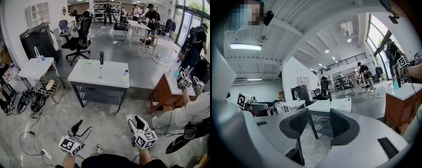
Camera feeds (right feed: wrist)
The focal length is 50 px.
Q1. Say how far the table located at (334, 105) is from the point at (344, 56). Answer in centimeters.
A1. 713 centimeters.

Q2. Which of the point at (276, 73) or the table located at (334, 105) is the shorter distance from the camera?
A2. The table located at (334, 105).

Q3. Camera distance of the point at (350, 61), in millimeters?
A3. 5180 millimeters.

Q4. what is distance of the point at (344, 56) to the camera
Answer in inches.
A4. 219 inches.

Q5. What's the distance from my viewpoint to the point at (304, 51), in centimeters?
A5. 579 centimeters.

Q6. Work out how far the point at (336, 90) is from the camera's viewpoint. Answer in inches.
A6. 251 inches.

